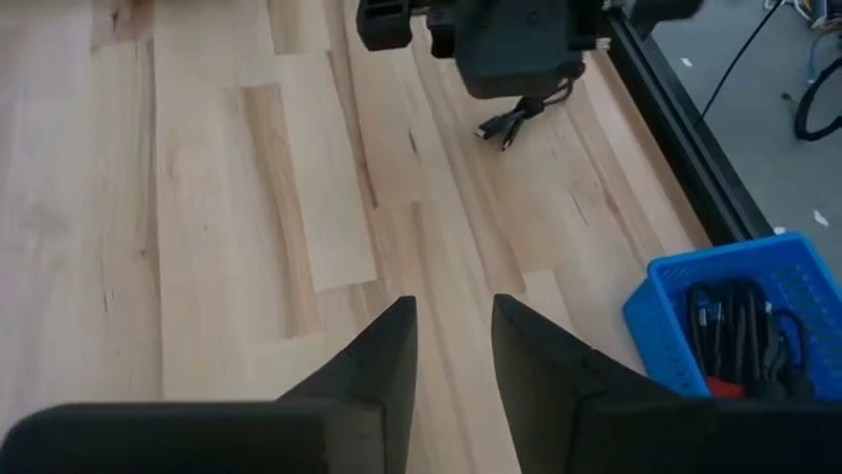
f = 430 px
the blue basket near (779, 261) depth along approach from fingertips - 0.151m
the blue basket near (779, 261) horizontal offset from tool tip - 0.219m to the right
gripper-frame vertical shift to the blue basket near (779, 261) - 0.052m down
